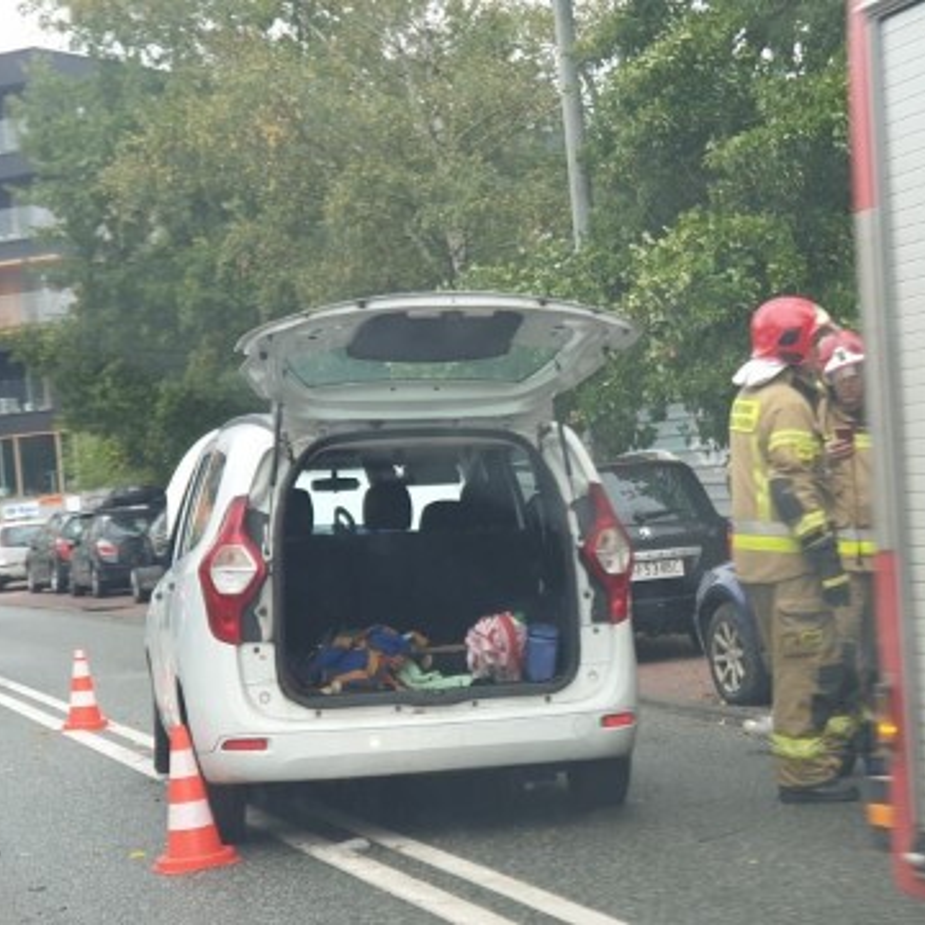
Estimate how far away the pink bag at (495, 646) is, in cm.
789.5
